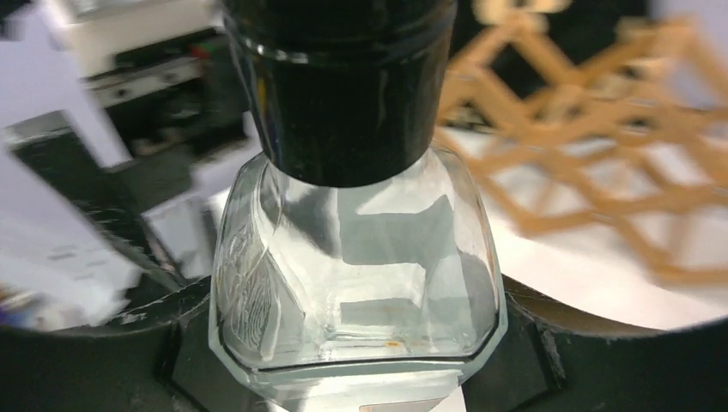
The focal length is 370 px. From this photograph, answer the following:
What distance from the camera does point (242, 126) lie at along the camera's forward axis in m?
0.22

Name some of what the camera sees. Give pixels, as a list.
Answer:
- black-capped clear glass wine bottle (356,257)

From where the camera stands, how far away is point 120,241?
174mm

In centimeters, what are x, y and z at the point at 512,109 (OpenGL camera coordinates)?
(15.3, 9.9, -37.5)

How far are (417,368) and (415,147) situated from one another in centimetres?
4.7

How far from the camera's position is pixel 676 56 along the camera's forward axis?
0.34 metres

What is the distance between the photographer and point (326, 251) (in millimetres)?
82

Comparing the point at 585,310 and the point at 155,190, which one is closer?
the point at 155,190

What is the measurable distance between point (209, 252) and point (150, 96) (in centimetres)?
48.4

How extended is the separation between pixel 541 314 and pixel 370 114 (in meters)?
0.05

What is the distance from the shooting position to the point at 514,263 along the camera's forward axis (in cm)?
47.0

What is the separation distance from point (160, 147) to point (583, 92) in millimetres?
442

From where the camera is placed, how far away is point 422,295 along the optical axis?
0.08m

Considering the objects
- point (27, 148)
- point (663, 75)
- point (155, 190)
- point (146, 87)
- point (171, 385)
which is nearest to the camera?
point (171, 385)

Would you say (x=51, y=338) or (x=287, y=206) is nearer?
(x=51, y=338)

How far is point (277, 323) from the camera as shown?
81 millimetres

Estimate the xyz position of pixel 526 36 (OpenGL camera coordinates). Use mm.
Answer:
(187, 194, -418)

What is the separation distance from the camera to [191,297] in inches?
3.55
